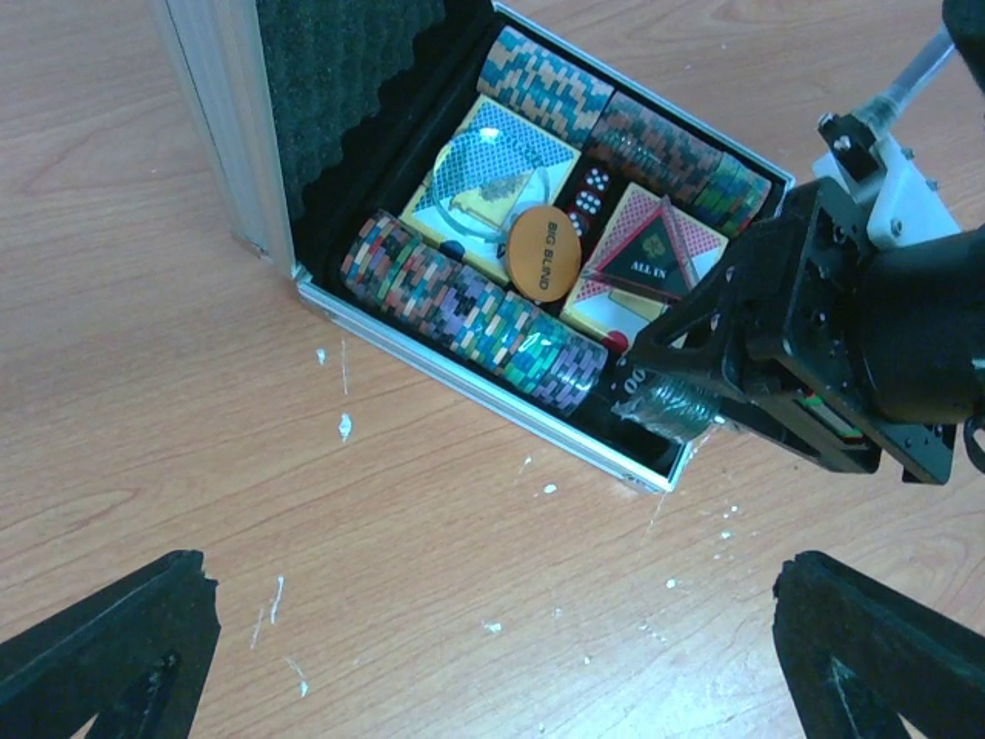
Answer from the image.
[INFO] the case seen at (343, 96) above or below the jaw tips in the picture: above
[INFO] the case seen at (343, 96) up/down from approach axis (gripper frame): up: 2.8 inches
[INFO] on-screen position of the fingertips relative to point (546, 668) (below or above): above
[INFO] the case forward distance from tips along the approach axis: 8.2 inches
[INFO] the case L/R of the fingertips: left
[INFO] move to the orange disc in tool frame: right: 0.9 inches, up: 0.1 inches and forward: 9.2 inches
